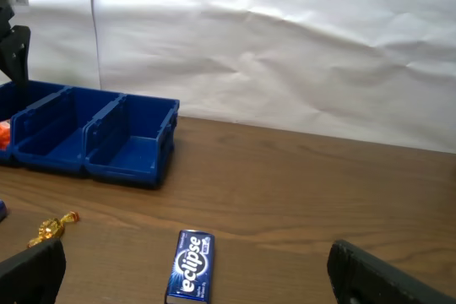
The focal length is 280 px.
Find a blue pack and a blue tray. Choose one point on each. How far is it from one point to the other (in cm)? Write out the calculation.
Blue pack: pixel (188, 286), depth ~ 24.1 cm
Blue tray: pixel (96, 132), depth ~ 38.1 cm
Gap in the image plane ~ 19.7 cm
Depth gap = 38.1 - 24.1 = 14.0 cm
Distance = sqrt(gap in the image plane**2 + depth gap**2) = sqrt(19.7**2 + 14.0**2) = 24.2 cm
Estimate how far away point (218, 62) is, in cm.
55.4
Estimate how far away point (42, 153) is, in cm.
42.0
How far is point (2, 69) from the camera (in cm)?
33.4
